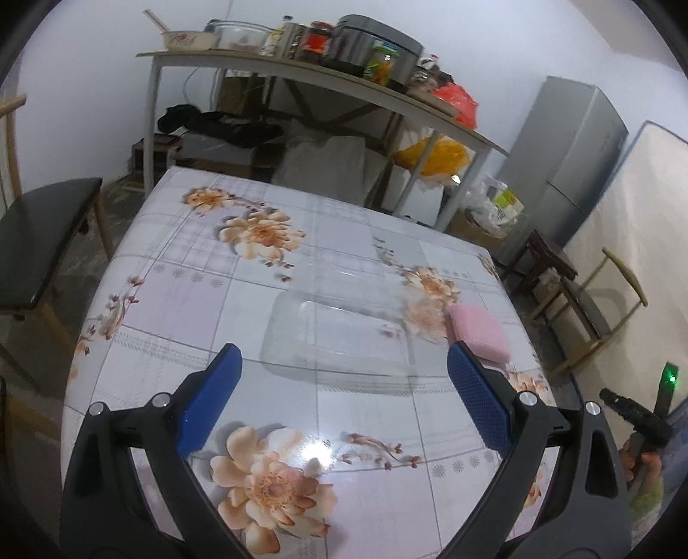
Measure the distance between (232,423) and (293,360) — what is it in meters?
0.084

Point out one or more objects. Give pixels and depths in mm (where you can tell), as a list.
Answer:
- shelf (300,72): 530 mm
- worktop (180,310): 223 mm
- pink sponge (477,333): 307 mm
- grey fridge (572,155)
- clear plastic container (339,339)

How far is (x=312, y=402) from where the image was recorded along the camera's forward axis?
0.681 feet

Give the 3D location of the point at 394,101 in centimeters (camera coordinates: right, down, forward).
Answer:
(12.4, -44.2, 56.7)

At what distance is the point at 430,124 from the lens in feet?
2.017

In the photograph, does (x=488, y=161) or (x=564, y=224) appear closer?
(x=564, y=224)

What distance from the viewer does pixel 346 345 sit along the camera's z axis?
267 mm

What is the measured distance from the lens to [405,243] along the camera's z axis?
47.0cm

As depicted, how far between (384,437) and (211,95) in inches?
60.50

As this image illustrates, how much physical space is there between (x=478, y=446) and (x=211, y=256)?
1.230 feet

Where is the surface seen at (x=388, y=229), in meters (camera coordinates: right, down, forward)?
(0.081, -0.083, 0.485)

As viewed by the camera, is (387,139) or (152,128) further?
(387,139)

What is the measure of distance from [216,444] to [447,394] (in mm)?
235

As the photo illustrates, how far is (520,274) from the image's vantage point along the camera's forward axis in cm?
164.8

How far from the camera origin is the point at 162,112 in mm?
907

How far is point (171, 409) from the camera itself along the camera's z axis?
59 millimetres

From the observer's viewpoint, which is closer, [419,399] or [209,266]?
[419,399]

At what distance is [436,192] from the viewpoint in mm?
1544
